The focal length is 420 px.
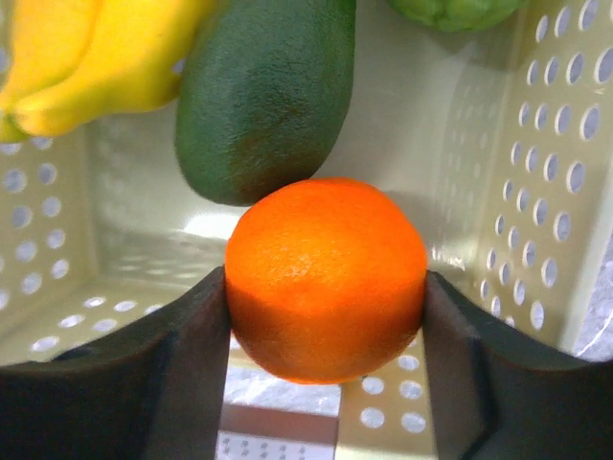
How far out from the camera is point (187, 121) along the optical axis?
0.138 m

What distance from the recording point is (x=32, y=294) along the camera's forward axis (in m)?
0.187

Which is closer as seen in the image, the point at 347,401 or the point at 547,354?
the point at 547,354

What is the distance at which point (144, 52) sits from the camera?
0.144 meters

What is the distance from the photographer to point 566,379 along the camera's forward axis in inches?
1.72

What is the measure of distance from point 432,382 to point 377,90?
0.120 metres

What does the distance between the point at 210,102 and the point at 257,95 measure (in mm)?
15

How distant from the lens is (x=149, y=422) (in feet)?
0.254

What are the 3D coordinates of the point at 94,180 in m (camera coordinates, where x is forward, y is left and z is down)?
(0.210, 0.101, -0.024)

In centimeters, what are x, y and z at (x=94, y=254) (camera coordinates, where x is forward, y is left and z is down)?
(22.1, 10.6, 1.2)

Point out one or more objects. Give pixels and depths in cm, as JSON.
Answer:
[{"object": "basket", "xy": [550, 172], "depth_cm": 12.9}, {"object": "orange", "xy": [325, 278], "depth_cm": 11.5}, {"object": "dark green avocado", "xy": [262, 96], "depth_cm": 12.9}]

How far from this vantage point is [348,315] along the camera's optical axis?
0.115 meters

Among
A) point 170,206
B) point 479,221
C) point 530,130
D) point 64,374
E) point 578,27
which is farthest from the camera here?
point 170,206

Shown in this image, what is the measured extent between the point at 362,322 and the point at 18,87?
0.414 ft

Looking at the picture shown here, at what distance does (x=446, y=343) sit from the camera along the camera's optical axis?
0.326 ft

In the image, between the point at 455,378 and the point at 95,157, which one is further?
the point at 95,157

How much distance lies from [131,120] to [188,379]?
5.61 inches

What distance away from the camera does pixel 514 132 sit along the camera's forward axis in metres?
0.159
